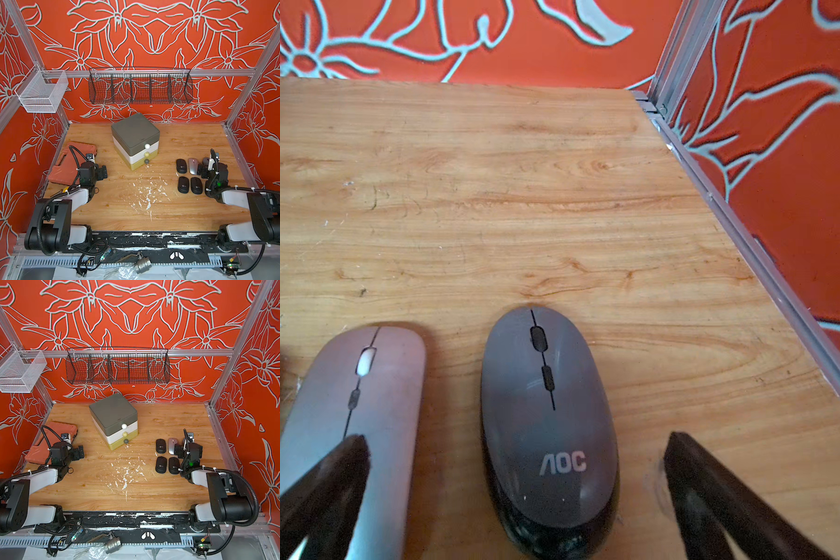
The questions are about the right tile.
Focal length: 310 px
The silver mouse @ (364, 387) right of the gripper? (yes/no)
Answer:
no
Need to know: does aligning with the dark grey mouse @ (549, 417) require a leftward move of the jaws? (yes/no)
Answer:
no
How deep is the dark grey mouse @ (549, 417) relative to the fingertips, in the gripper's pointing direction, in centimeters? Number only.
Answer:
3.6
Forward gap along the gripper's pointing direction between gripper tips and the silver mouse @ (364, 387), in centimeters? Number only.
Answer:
4.6
